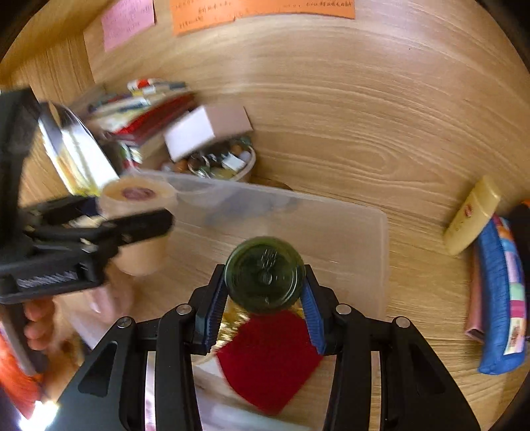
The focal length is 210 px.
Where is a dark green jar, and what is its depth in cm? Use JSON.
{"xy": [265, 274], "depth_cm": 10.2}
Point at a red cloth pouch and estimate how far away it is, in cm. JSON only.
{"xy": [268, 358], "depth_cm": 12.0}
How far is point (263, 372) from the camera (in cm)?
11.5
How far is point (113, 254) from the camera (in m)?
0.09
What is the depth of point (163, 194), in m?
0.14
